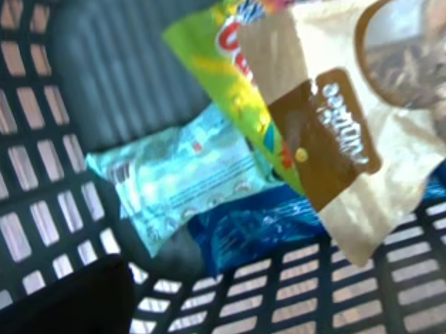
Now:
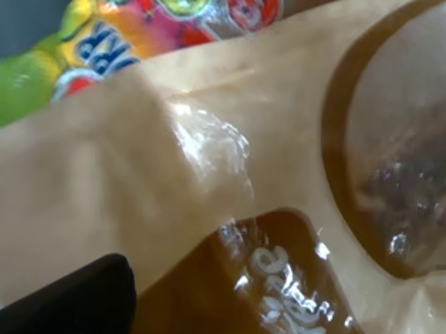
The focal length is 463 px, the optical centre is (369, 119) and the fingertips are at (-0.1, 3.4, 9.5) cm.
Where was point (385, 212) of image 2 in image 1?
[377, 78]
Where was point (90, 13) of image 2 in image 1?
out of view
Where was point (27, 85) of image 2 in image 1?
[208, 25]
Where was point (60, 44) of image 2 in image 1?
[227, 5]
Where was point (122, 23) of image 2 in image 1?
out of view
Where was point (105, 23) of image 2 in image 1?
out of view
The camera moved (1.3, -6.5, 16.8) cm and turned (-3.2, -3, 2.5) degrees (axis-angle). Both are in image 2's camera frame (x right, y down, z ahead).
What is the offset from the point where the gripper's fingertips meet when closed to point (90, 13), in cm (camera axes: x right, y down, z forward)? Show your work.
Same point in image 1: out of view, so can't triangulate
Depth: about 14.3 cm
Right of the camera = (x - centre x) * depth / focal length = (90 - 369) * 14.3 / 463 = -8.6 cm
Down from the camera = (y - centre y) * depth / focal length = (13 - 119) * 14.3 / 463 = -3.3 cm
Offset = (right, down, depth) - fingertips = (-8.6, -3.3, 14.3) - (-0.1, 3.4, 9.5) = (-8.5, -6.7, 4.8) cm
Between the fingers? no
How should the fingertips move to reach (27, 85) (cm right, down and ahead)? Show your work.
Same point in image 1: (208, 25)
Lens distortion: small
With the camera's turn undone = (208, 25) rotated by (3.2, 3, -2.5) degrees = (228, 6)
Disparity in x = 228 - 27 = 201 px
Pixels from centre = 228 - 369 = -141 px
Depth = (focal length * move right - pixels from centre * move ahead) / disparity = (463 * 1.3 - (-141) * 16.8) / 201 = (601.9 - (-2368.8)) / 201 = 2970.7 / 201 = 14.8 cm
Right of the camera: about -11.1 cm
Down from the camera: about -1.1 cm
Offset = (right, down, depth) - fingertips = (-11.1, -1.1, 14.8) - (-0.1, 3.4, 9.5) = (-11.0, -4.5, 5.3) cm
Between the fingers? no
